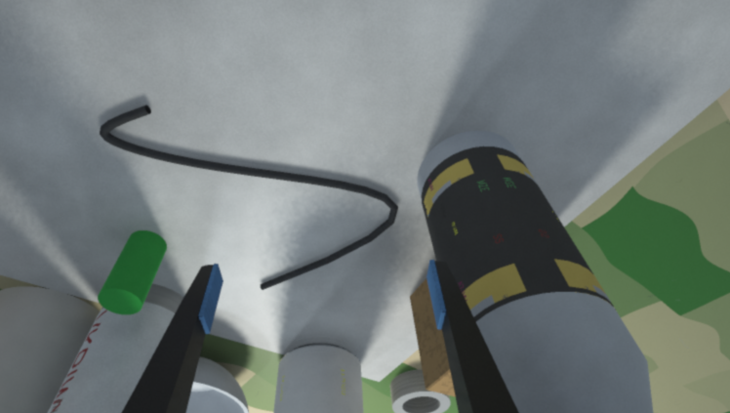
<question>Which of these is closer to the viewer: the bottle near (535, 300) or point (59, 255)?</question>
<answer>The bottle near (535, 300)</answer>
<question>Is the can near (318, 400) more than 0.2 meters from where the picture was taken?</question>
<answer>Yes</answer>
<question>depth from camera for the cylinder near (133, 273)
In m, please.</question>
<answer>Roughly 0.217 meters</answer>
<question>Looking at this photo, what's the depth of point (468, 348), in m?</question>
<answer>Roughly 0.103 meters</answer>
